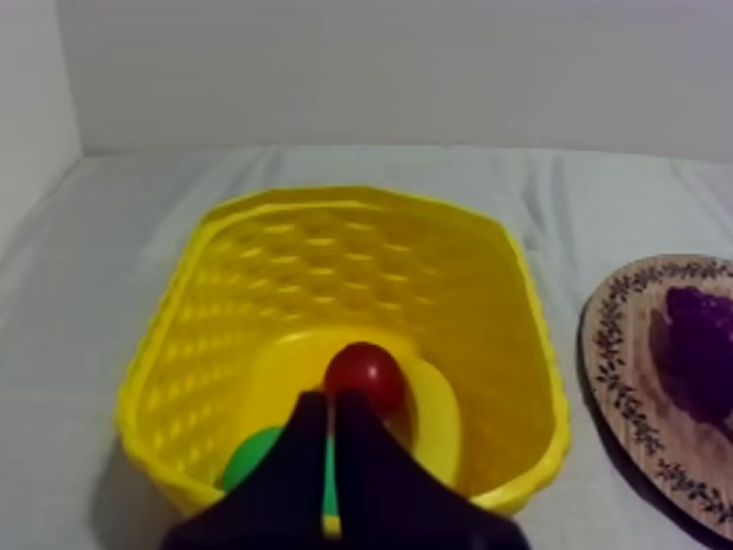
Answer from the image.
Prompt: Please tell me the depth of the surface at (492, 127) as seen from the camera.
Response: Maybe 0.685 metres.

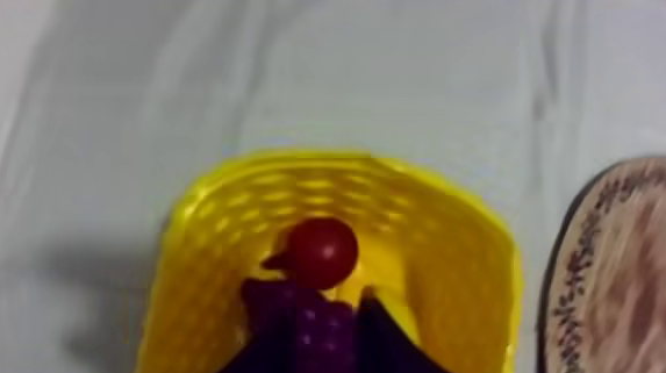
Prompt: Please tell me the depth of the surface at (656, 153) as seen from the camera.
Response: Maybe 0.375 metres.

